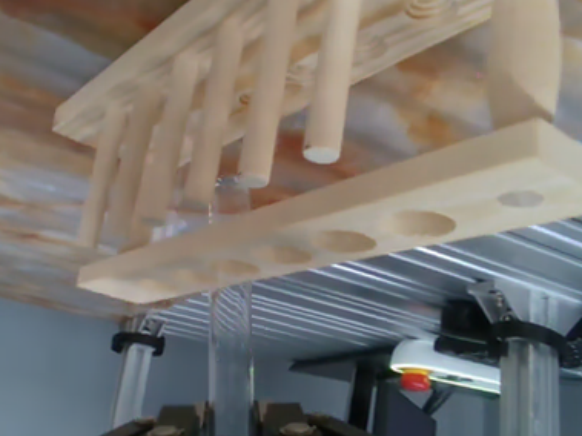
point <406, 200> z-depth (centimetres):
18.3
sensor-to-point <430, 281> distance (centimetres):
54.0
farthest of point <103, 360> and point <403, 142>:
point <103, 360>
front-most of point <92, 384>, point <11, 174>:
point <11, 174>
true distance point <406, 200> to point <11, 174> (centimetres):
31.8
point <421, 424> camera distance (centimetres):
93.1
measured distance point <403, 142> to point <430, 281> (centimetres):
23.2
